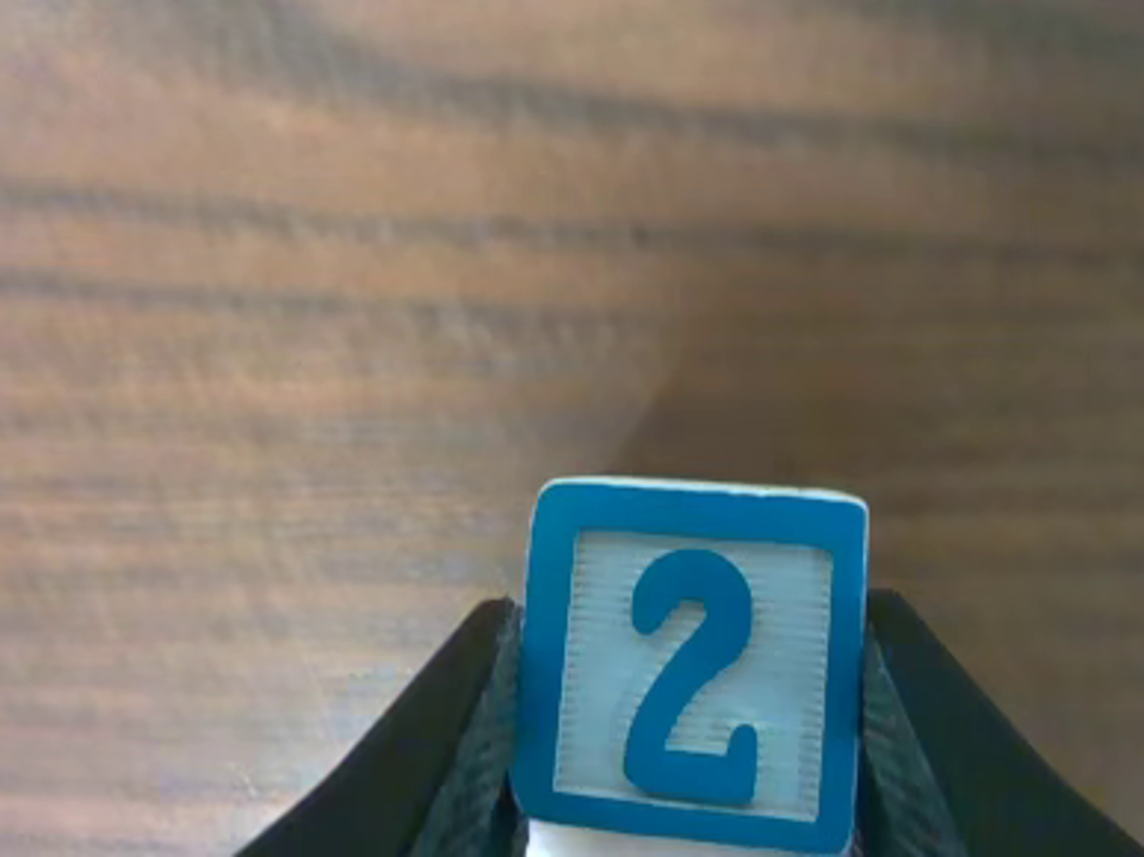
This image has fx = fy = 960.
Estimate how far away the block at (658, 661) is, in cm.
8.2
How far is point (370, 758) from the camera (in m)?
0.066
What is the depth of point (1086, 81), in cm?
11.7
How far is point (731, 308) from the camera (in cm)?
11.8
